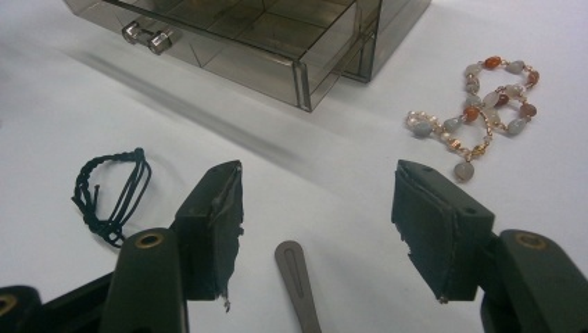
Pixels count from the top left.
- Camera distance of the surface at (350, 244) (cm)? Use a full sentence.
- The distance from the camera to the surface at (350, 244) is 14.4 cm.
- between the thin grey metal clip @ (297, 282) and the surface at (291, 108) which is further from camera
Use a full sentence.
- Checking the thin grey metal clip @ (297, 282) against the surface at (291, 108), the farther from the camera turns out to be the surface at (291, 108).
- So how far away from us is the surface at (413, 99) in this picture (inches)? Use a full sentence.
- Along the camera's viewing axis, the surface at (413, 99) is 7.8 in out.
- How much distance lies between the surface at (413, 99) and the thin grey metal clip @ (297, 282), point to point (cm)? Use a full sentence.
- As the crow flies, the surface at (413, 99) to the thin grey metal clip @ (297, 282) is 13.9 cm.
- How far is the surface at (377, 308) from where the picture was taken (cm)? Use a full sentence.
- From the lens, the surface at (377, 308) is about 12.7 cm away.
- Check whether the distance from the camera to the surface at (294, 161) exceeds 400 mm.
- no
